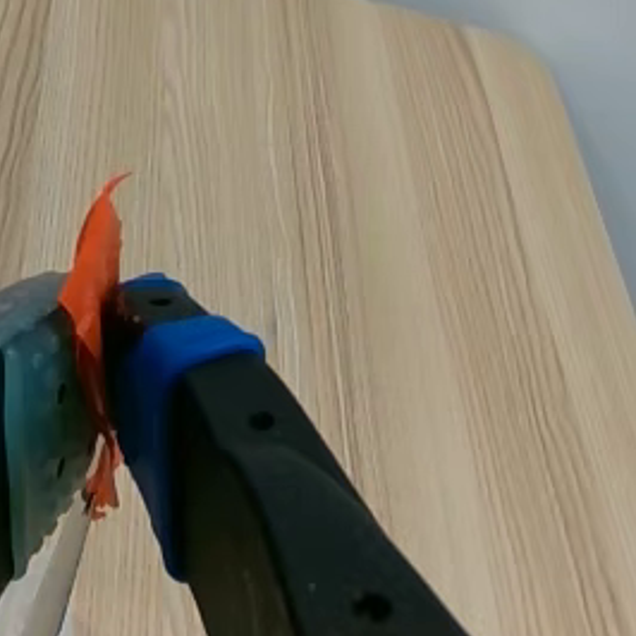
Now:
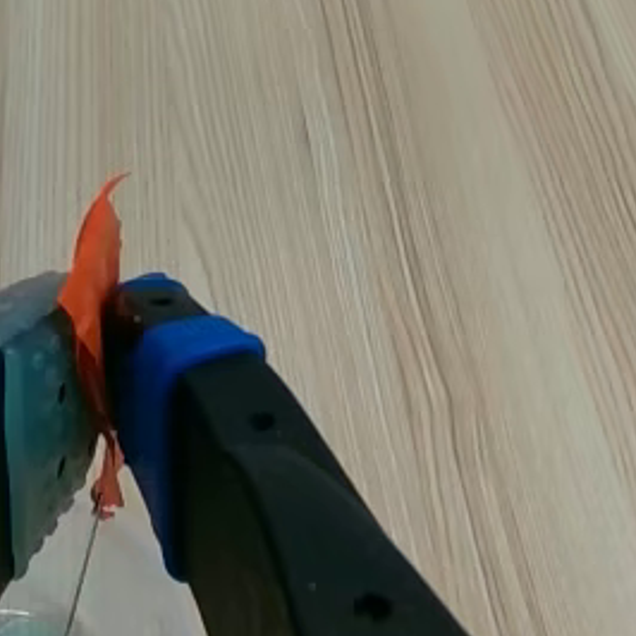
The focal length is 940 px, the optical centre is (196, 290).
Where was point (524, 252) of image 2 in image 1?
[448, 452]
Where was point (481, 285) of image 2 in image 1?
[409, 479]
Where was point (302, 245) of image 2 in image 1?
hidden
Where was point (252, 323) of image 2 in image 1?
hidden
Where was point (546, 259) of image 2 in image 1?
[465, 460]
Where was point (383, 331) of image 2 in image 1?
hidden
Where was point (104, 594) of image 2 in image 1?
out of view
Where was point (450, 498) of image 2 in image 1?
out of view
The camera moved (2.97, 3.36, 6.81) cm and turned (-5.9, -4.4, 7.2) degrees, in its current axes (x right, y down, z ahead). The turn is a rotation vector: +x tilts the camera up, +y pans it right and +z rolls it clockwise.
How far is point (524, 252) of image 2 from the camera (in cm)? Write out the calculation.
Same point in image 1: (448, 452)
Lens distortion: small
Corrected for the turn = (448, 452) rotated by (5.9, 4.4, -7.2) degrees = (537, 319)
Parallax in y = 319 - 252 = 67 px
Pixels from centre = 319 - 290 = 29 px
Depth = (focal length · move down - pixels from centre · move ahead) / parallax = (940 · 3.36 - 29 · 6.81) / 67 = (3158.4 - 197.49) / 67 = 2960.91 / 67 = 44.2 cm
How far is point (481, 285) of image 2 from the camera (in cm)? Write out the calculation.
Same point in image 1: (409, 479)
Lens distortion: small
Corrected for the turn = (409, 479) rotated by (5.9, 4.4, -7.2) degrees = (499, 350)
Parallax in y = 350 - 285 = 65 px
Pixels from centre = 350 - 290 = 60 px
Depth = (focal length · move down - pixels from centre · move ahead) / parallax = (940 · 3.36 - 60 · 6.81) / 65 = (3158.4 - 408.6) / 65 = 2749.8 / 65 = 42.3 cm
